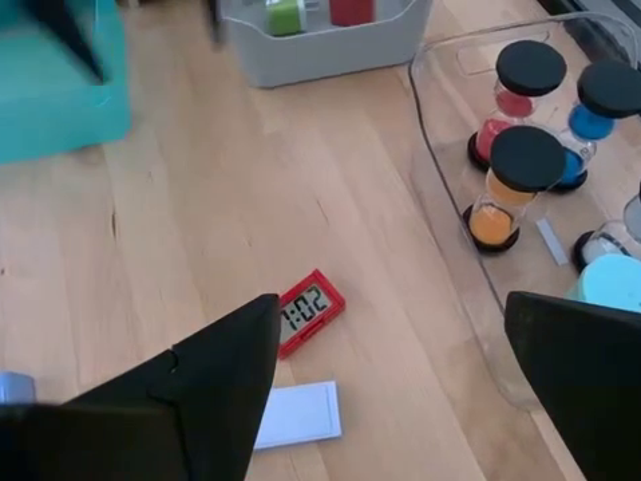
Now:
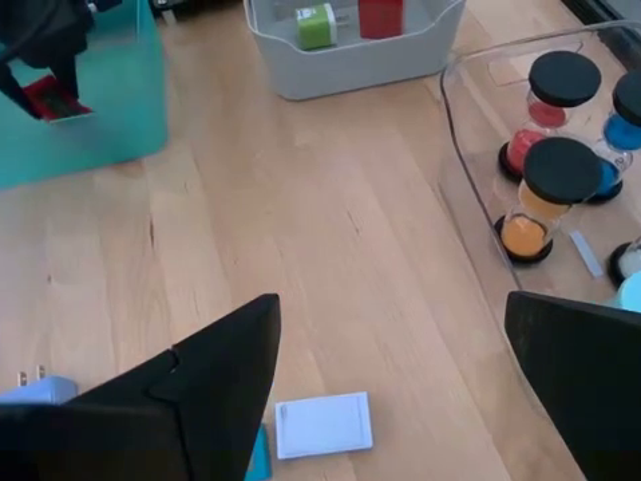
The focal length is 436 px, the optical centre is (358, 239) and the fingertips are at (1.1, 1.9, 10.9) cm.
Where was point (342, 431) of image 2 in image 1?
[311, 421]
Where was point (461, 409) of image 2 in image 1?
[430, 397]
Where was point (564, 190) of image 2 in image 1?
[529, 179]
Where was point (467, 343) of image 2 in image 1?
[436, 332]
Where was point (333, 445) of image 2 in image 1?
[303, 434]
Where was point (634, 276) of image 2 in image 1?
[596, 262]
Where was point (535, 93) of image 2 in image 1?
[503, 82]
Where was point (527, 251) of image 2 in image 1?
[495, 239]
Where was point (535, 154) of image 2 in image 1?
[502, 143]
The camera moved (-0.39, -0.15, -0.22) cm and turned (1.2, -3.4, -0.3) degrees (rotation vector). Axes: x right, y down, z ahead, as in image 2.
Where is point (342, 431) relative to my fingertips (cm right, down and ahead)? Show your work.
Match in image 1: (311, 421)
Lens distortion: small
With the camera's turn undone = (311, 421) rotated by (-1.2, 3.4, 0.3) degrees = (336, 431)
Disparity in x = 336 − 342 = -6 px, too small to triangulate
Depth by eye ≈ 28.0 cm
Right of the camera = (x − centre x) × depth / focal length = (342 − 358) × 28.0 / 436 = -1.0 cm
Down from the camera = (y − centre y) × depth / focal length = (431 − 239) × 28.0 / 436 = 12.3 cm
Offset = (right, down, depth) − fingertips = (-1.0, 12.3, 28.0) − (1.1, 1.9, 10.9) = (-2.1, 10.4, 17.1) cm
Between the fingers? no
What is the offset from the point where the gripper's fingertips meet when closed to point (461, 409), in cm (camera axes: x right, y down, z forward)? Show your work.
Match in image 1: (430, 397)
Lens distortion: small
With the camera's turn undone = (430, 397) rotated by (-1.2, 3.4, 0.3) degrees = (457, 410)
Disparity in x = 457 − 461 = -4 px, too small to triangulate
Depth by eye ≈ 29.7 cm
Right of the camera = (x − centre x) × depth / focal length = (461 − 358) × 29.7 / 436 = 7.0 cm
Down from the camera = (y − centre y) × depth / focal length = (409 − 239) × 29.7 / 436 = 11.6 cm
Offset = (right, down, depth) − fingertips = (7.0, 11.6, 29.7) − (1.1, 1.9, 10.9) = (5.9, 9.7, 18.8) cm
Between the fingers? no
